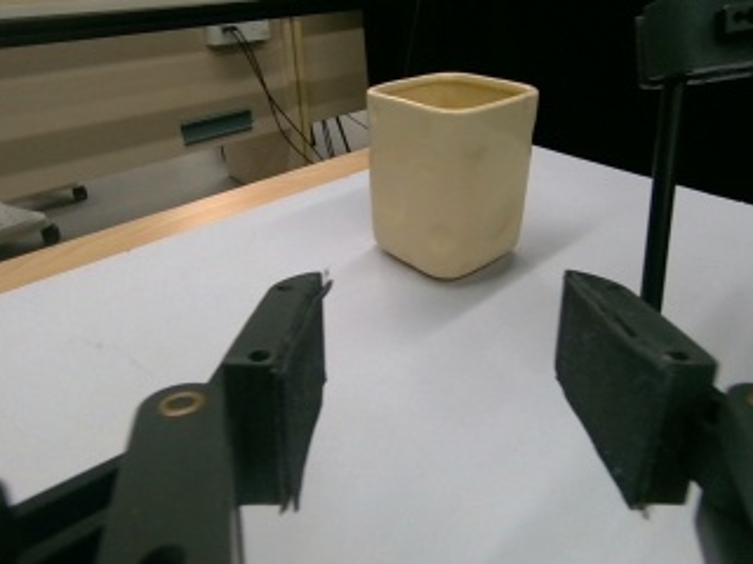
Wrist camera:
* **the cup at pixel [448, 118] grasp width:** 96 millimeters
